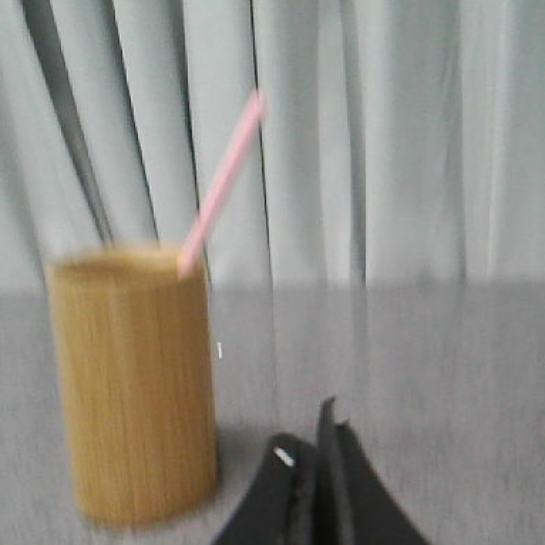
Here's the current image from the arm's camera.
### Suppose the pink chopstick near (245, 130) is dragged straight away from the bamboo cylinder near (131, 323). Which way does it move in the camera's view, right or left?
Right

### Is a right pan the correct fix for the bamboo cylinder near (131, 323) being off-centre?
No

